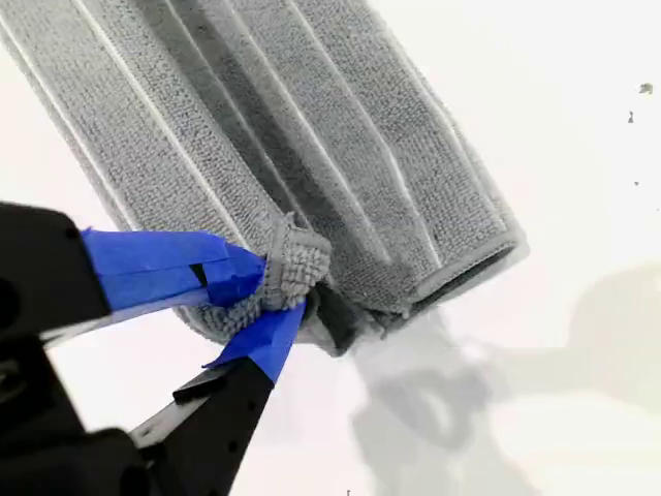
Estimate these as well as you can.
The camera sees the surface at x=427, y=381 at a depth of 195 mm.
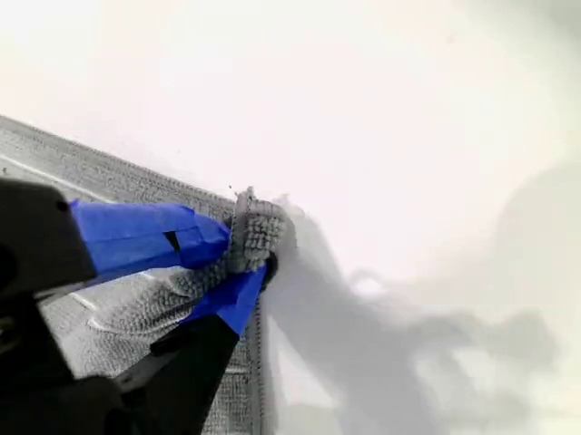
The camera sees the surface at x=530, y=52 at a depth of 110 mm.
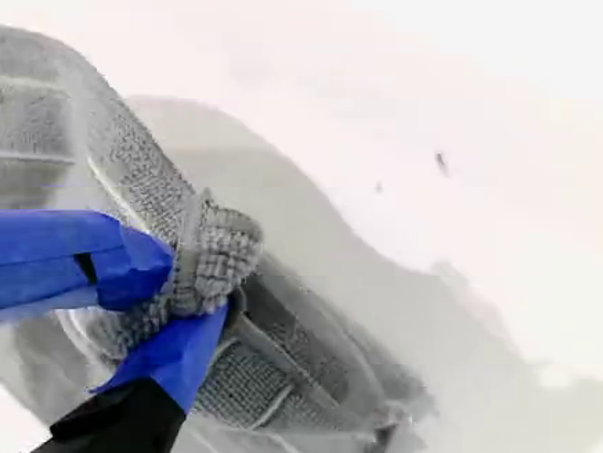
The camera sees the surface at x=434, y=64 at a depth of 194 mm.
